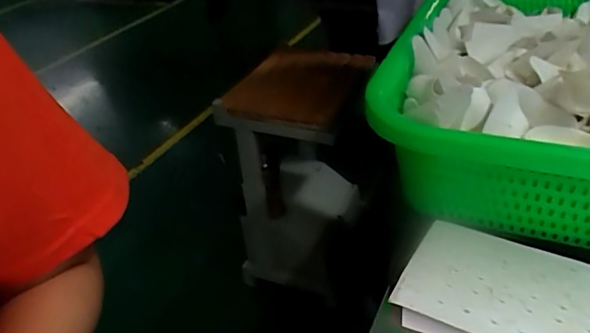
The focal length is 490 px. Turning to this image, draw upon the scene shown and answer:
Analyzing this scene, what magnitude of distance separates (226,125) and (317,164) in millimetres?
463

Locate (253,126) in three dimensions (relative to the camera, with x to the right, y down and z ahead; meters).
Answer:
(-0.088, -0.085, 1.031)

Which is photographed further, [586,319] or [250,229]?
[250,229]

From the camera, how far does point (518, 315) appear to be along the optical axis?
1.079 feet

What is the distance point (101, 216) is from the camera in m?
0.35

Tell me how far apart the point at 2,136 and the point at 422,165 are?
276 mm

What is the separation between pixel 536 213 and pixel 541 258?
35 millimetres

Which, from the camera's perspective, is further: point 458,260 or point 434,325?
point 458,260

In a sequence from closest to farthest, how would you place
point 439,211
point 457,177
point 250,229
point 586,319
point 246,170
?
1. point 586,319
2. point 457,177
3. point 439,211
4. point 246,170
5. point 250,229

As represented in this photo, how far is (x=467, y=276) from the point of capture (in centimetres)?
36.0

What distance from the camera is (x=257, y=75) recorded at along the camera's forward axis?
1.26 metres

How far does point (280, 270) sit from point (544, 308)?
100.4 cm

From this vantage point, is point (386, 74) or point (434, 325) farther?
point (386, 74)

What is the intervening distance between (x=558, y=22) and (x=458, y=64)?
0.17 meters

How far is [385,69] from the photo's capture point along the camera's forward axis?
0.41m

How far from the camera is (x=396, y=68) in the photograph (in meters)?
0.42

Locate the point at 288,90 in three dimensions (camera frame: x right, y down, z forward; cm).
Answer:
(-1.7, -18.7, 118.8)

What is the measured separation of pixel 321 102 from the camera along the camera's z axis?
121.6cm

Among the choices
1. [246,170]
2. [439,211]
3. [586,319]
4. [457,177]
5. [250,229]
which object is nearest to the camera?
[586,319]

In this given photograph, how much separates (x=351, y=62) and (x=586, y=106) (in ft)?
2.87

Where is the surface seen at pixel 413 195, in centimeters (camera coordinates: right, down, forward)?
(10.1, 2.4, 41.6)

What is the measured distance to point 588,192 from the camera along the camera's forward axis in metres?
0.34

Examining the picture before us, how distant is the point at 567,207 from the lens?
1.158 feet
